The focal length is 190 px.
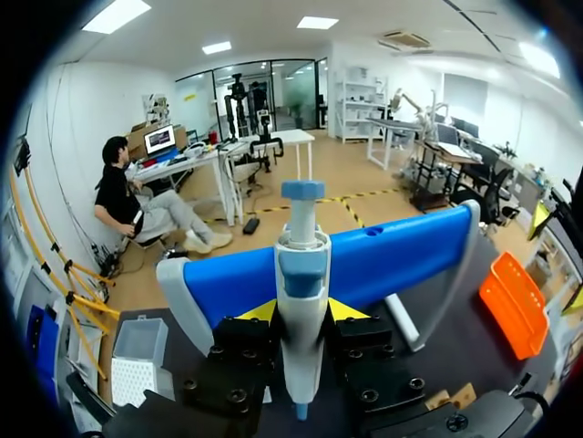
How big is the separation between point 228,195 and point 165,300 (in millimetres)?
1117

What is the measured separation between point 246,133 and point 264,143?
143.8cm

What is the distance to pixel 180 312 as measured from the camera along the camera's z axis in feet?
0.361

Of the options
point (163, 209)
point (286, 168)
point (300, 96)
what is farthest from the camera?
point (300, 96)

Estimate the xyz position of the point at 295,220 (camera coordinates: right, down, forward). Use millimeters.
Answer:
(-2, -3, 86)

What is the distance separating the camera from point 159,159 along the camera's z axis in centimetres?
130.9

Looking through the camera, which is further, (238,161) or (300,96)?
(300,96)

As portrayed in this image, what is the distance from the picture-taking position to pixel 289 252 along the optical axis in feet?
0.260

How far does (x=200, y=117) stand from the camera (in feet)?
13.652

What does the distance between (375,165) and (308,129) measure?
3.157 metres

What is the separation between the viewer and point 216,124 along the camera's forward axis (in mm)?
4445

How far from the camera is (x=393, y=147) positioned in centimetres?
380.3

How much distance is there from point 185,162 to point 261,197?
1075 millimetres

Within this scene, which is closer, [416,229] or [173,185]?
[416,229]

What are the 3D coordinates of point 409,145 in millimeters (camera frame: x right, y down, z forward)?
(2603, -1978, 3801)

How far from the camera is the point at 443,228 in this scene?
0.141m

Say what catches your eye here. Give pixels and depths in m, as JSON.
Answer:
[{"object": "pipette", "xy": [301, 265], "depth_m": 0.077}, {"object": "blue stand", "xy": [401, 255], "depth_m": 0.138}]

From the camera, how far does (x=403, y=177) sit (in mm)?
2570
